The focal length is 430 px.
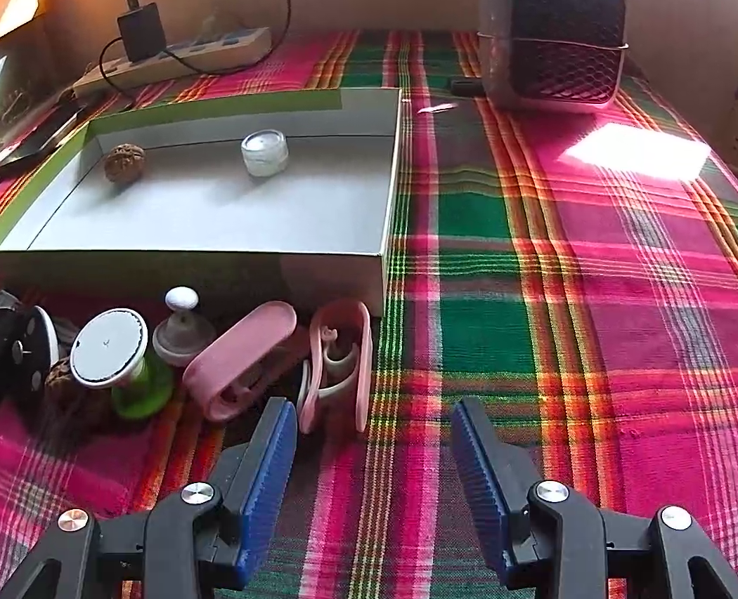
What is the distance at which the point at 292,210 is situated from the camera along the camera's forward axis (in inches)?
8.69

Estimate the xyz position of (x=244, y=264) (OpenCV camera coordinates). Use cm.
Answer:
(-4.7, -1.3, 15.7)

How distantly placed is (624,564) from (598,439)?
0.266 feet

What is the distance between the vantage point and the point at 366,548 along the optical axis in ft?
0.387

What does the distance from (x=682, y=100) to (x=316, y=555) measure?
0.673 m

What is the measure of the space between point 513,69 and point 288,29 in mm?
346

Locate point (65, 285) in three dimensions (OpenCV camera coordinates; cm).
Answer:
(-15.6, -0.7, 18.4)

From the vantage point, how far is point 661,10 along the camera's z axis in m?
0.364

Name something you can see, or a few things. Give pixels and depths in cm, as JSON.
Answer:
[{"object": "pink clip", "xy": [338, 368], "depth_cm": 14.4}]

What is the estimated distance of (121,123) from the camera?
26.4cm

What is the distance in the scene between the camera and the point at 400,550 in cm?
11.7

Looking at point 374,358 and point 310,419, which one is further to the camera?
point 374,358

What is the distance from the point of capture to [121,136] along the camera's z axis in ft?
0.896

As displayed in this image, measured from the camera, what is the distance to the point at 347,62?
381 mm

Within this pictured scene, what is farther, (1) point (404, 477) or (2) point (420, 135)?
(2) point (420, 135)

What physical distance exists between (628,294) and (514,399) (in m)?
0.083

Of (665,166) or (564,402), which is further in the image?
(665,166)

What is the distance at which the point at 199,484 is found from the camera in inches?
3.03
